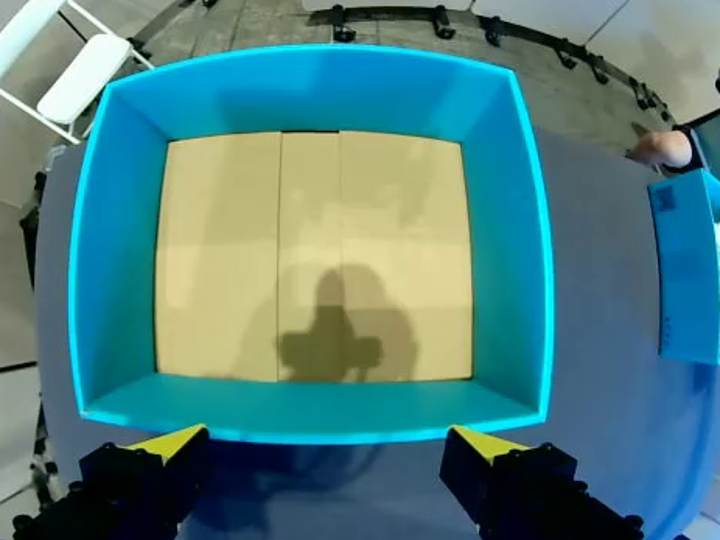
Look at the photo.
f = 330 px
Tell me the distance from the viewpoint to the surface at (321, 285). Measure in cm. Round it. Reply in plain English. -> Around 34 cm.
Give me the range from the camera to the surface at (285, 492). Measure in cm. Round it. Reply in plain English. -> Around 31 cm.
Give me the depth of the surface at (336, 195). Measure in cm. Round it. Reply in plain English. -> The camera is 35 cm from the surface at (336, 195).
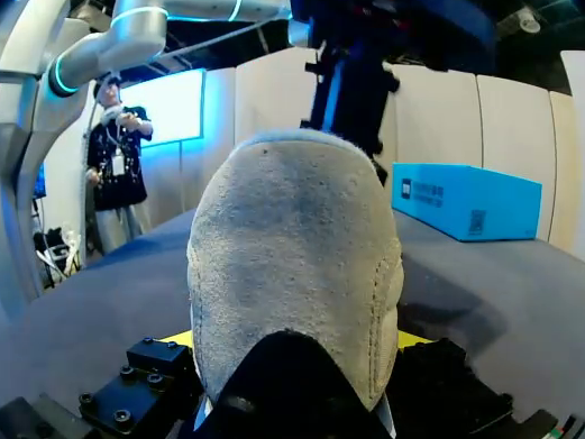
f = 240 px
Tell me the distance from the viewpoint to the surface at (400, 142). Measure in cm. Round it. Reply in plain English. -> Around 179 cm.
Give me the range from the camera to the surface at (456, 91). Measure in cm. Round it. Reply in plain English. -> Around 146 cm.
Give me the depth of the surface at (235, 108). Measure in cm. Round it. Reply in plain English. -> The camera is 187 cm from the surface at (235, 108).
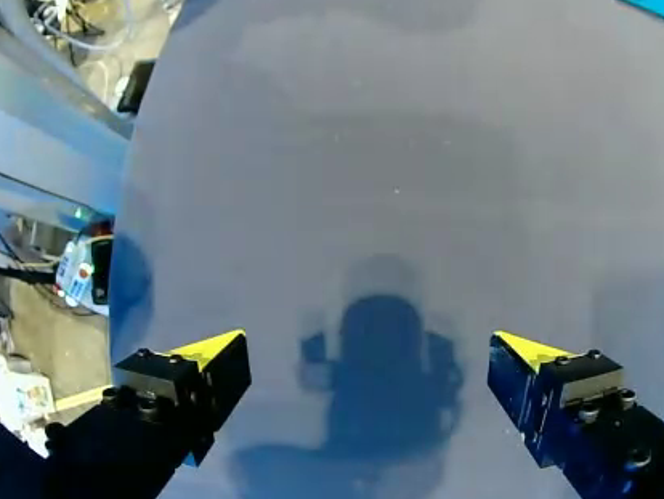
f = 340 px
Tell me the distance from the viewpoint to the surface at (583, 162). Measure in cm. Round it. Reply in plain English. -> Around 25 cm.
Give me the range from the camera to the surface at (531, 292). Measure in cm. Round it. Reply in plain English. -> Around 25 cm.
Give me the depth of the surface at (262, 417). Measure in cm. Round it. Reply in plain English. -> The camera is 28 cm from the surface at (262, 417).
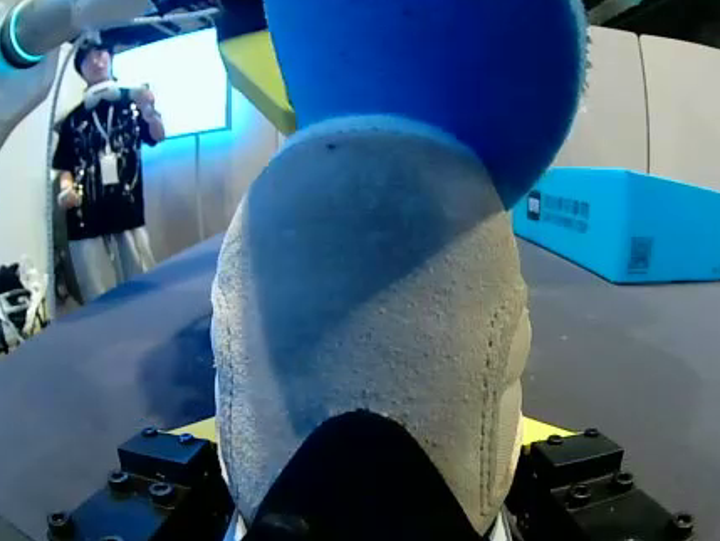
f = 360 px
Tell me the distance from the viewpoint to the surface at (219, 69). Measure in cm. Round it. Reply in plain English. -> Around 166 cm.
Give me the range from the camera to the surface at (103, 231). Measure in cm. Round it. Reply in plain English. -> Around 117 cm.
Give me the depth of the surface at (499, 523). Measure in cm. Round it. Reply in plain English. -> The camera is 6 cm from the surface at (499, 523).
